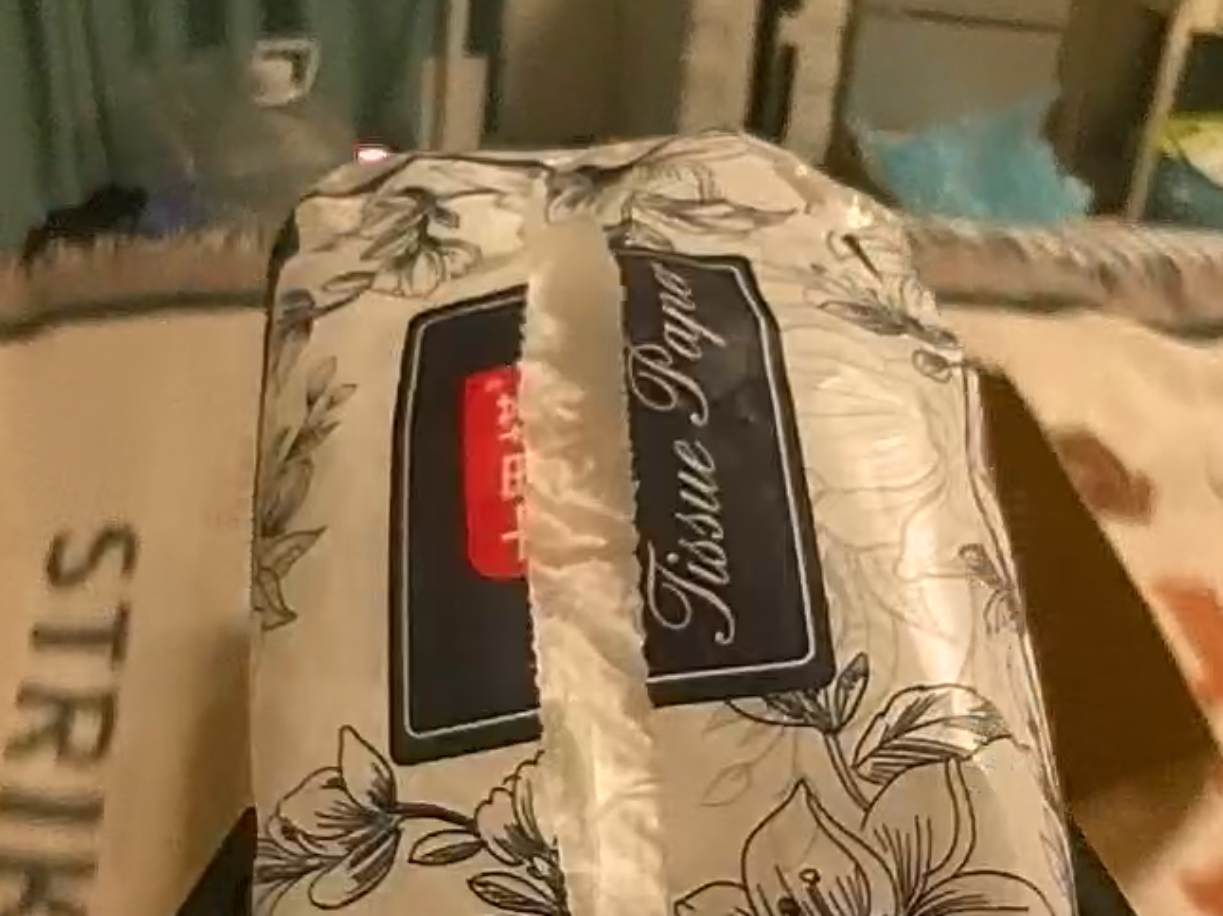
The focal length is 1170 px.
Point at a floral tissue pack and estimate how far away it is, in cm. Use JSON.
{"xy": [657, 790], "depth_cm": 9.4}
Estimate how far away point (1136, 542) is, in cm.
49.9
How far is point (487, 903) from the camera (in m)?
0.090
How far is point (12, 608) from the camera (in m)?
0.414
